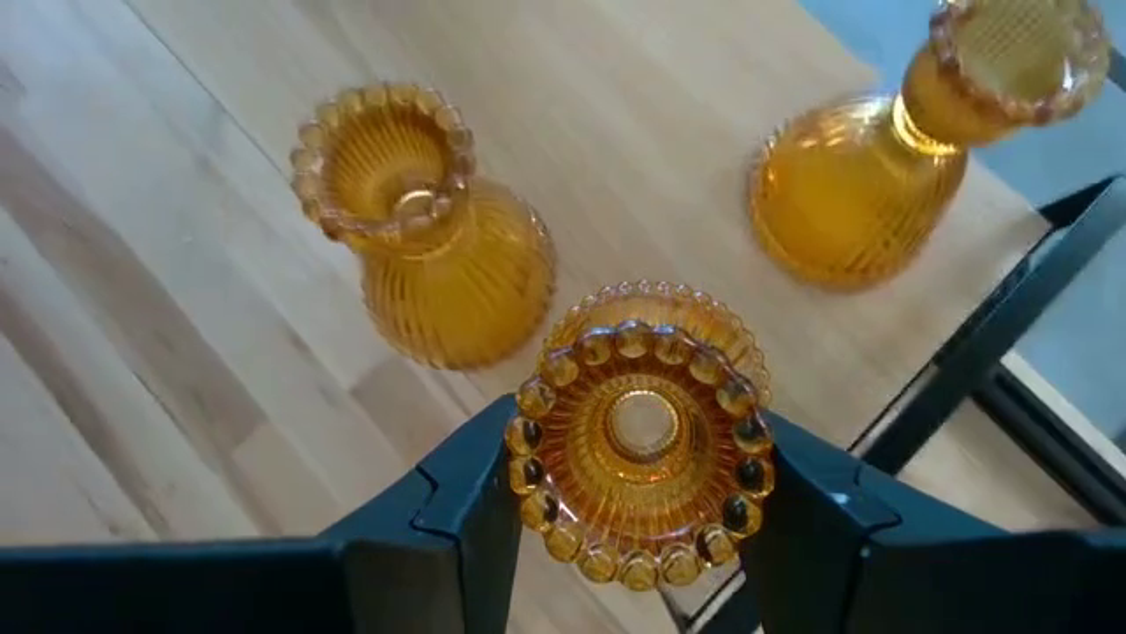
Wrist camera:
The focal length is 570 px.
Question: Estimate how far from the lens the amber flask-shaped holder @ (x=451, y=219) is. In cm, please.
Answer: roughly 12.7 cm

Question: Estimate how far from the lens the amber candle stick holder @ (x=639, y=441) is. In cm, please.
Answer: roughly 8.6 cm

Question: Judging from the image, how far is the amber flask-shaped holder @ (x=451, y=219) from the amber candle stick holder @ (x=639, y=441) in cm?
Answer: roughly 6.8 cm

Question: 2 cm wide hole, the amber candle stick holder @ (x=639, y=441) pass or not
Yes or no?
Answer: no

